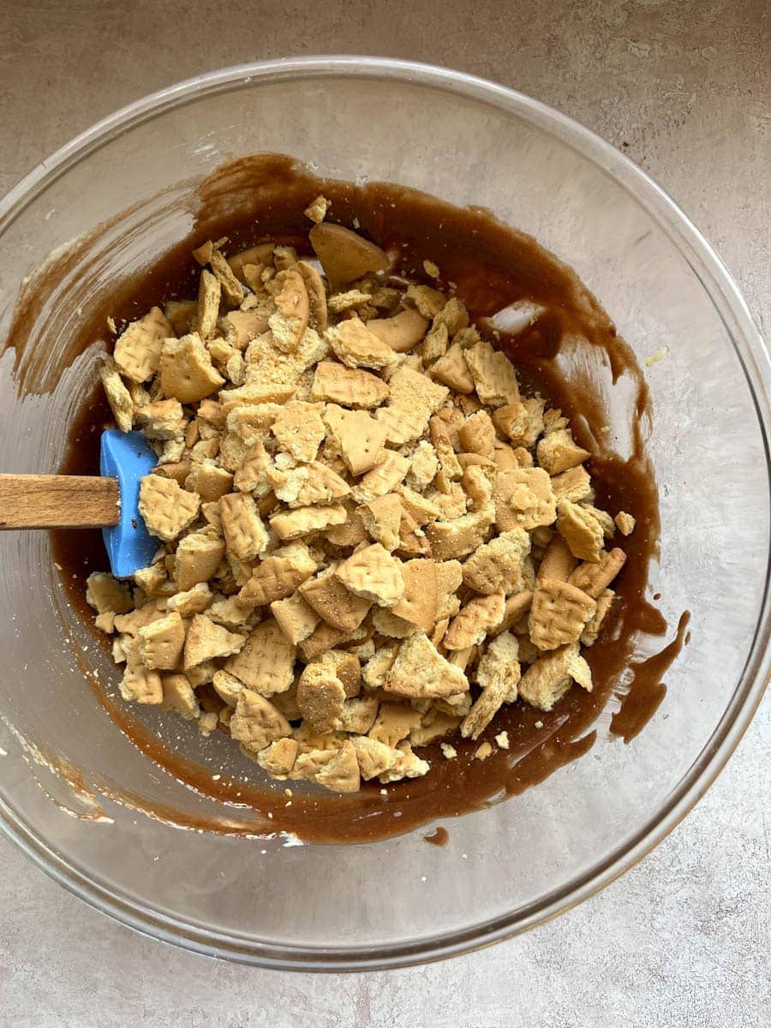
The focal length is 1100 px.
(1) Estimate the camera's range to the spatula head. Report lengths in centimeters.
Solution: 39.8 cm
